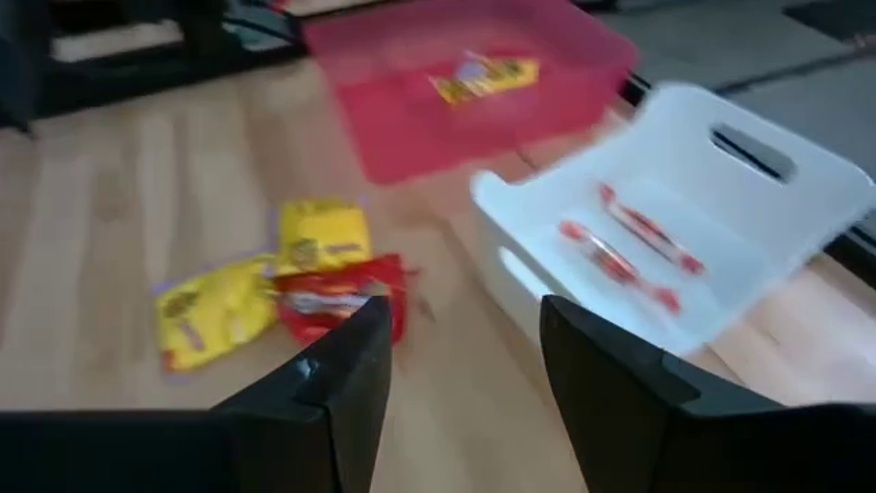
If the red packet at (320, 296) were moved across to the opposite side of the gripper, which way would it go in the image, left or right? right
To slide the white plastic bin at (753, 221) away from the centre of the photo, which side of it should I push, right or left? left
